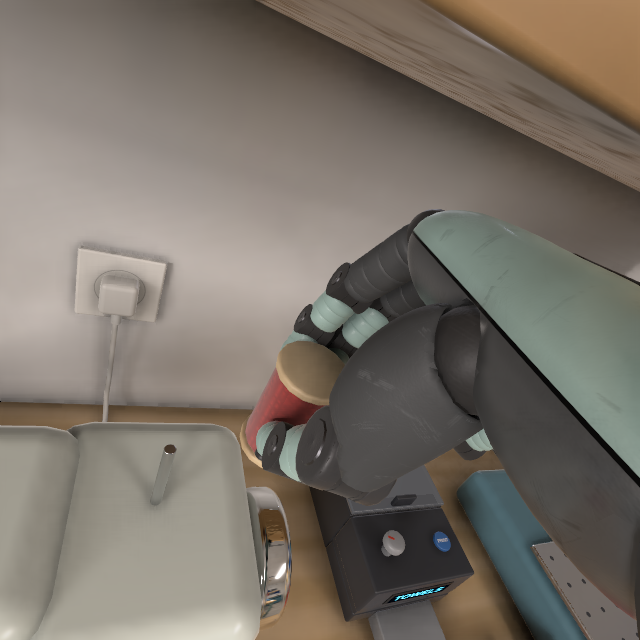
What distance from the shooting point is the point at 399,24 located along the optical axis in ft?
0.291

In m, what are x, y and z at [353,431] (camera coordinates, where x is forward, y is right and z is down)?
(0.088, 0.007, 0.025)

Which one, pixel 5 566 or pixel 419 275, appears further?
pixel 5 566

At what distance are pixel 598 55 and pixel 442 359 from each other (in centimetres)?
5.8

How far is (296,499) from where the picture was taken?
54.0 cm

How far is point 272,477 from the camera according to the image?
0.552 m

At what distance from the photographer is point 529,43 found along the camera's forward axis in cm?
6.3

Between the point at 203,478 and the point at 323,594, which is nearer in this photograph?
the point at 203,478

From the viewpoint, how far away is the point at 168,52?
1.058 ft

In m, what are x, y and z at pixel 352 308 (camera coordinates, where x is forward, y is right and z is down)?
(0.162, 0.013, -0.005)

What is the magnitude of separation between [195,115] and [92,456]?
11.56 inches

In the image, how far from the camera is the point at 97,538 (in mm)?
184

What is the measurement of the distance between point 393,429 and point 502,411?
0.084 ft

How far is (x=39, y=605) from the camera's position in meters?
0.157

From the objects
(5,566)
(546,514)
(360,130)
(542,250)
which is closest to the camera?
(546,514)

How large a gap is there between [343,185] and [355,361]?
0.381 meters

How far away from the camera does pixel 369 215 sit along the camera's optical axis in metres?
0.469

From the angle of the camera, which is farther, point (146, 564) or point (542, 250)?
point (146, 564)

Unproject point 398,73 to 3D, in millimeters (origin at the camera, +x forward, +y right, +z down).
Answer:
(379, 75, -235)

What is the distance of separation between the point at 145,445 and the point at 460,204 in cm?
43.9

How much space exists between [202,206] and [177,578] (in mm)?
331

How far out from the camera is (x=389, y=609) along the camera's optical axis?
45.3cm

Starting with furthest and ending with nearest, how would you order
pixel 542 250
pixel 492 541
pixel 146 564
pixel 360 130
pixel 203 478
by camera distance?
pixel 492 541 → pixel 360 130 → pixel 203 478 → pixel 146 564 → pixel 542 250
